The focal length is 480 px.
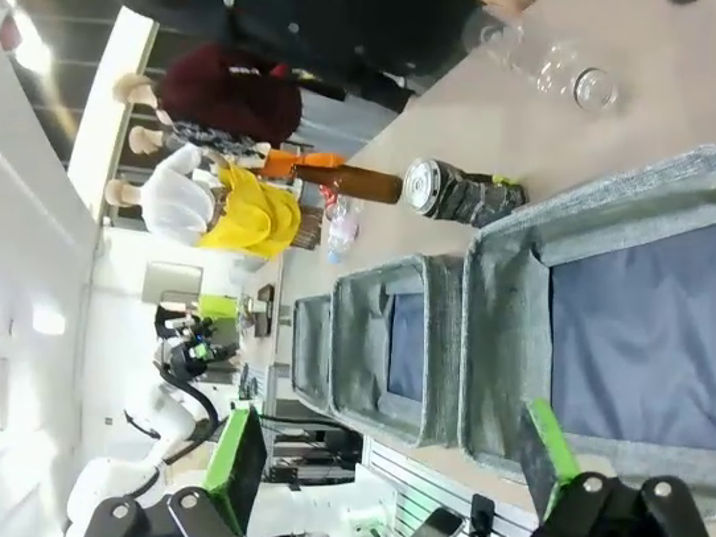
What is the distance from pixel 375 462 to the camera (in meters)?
1.08

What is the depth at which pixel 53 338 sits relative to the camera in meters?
3.95

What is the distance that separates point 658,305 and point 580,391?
10.9 centimetres

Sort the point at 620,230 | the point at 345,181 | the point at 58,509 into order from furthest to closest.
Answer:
the point at 58,509 > the point at 345,181 > the point at 620,230

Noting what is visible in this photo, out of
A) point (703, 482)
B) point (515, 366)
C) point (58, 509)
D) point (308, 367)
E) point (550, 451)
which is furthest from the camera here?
point (58, 509)

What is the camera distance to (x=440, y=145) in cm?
70.6

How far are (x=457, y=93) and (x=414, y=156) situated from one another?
0.479ft

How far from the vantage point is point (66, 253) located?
166.93 inches

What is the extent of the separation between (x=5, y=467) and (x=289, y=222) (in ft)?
9.06

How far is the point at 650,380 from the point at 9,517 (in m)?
3.95

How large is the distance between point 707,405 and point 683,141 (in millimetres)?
205

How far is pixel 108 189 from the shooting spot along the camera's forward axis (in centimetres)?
230.1

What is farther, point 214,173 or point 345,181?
point 214,173

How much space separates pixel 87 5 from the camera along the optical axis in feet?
15.43

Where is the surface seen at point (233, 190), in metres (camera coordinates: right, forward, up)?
(-0.665, 2.477, 0.417)

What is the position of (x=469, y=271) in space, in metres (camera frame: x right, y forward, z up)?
(0.106, 0.446, -0.002)

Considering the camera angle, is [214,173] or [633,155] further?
[214,173]

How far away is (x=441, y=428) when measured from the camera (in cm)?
48.7

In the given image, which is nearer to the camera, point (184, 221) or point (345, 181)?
point (345, 181)

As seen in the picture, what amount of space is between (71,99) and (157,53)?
1382mm

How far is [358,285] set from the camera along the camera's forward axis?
2.487 feet

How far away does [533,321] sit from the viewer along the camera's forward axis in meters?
0.45

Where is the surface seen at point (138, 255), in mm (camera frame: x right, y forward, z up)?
(-2771, 5613, 186)
